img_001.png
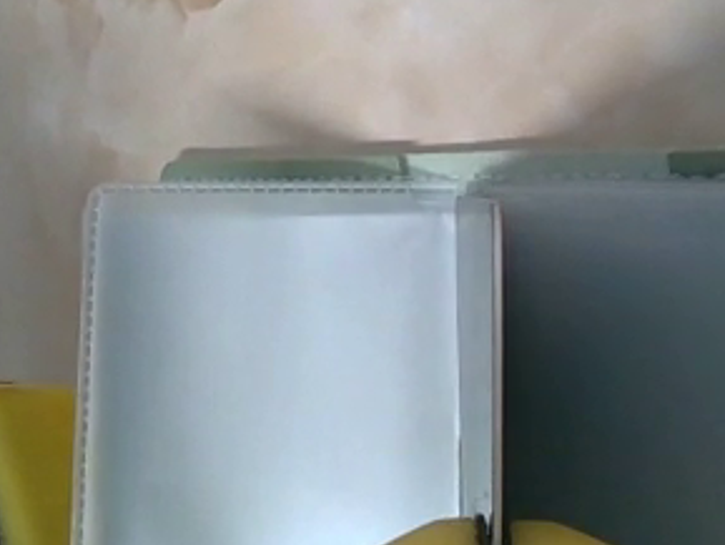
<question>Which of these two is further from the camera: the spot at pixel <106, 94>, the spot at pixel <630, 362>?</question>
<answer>The spot at pixel <106, 94></answer>
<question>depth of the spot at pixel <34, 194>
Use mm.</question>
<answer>~220mm</answer>
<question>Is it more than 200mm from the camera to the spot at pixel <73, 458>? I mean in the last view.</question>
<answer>No</answer>
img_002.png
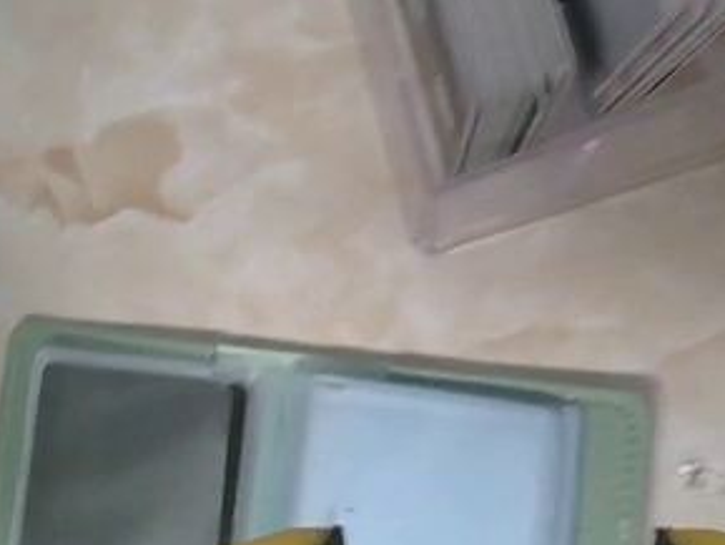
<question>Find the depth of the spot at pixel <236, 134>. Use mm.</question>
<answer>~246mm</answer>
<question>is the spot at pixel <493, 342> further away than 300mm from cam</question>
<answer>No</answer>
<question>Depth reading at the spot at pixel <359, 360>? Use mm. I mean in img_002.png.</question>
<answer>~231mm</answer>
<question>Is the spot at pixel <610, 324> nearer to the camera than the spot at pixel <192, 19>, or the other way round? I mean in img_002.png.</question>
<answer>The spot at pixel <610, 324></answer>
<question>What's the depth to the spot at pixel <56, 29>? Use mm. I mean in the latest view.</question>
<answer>~267mm</answer>
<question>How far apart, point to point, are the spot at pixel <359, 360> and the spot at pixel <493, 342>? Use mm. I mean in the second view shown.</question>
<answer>~32mm</answer>
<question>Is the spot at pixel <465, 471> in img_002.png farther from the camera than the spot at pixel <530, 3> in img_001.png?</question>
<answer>Yes</answer>
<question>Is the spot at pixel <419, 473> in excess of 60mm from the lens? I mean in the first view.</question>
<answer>Yes</answer>
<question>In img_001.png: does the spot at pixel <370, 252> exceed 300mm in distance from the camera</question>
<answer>No</answer>
